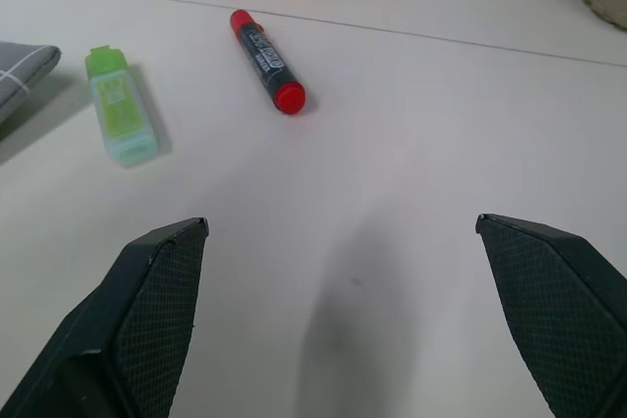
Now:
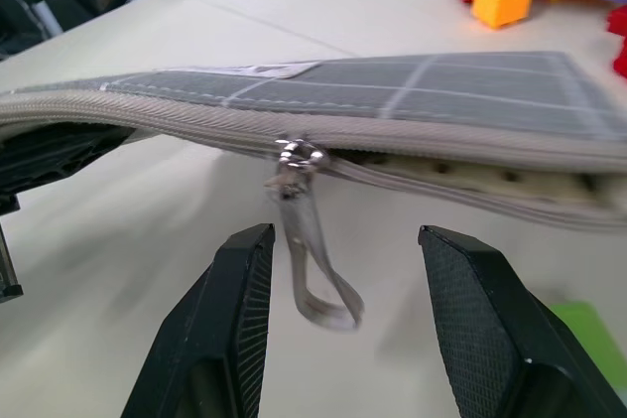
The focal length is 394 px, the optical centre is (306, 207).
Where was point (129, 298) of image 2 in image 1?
out of view
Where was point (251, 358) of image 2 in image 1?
on the gripper
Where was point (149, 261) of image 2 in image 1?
out of view
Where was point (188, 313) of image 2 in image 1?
on the gripper
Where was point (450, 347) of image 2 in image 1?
on the gripper
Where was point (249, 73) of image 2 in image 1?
out of view
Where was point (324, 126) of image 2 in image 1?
out of view
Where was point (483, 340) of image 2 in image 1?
on the gripper
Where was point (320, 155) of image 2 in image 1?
out of view
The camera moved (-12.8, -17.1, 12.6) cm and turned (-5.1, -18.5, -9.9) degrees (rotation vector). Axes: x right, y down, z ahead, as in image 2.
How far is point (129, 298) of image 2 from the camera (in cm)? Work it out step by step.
Match in image 1: out of view, so can't triangulate
Estimated depth: about 21.0 cm
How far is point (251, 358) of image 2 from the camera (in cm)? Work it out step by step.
Match in image 1: it moves with the camera, so can't triangulate
Estimated depth: about 6.7 cm
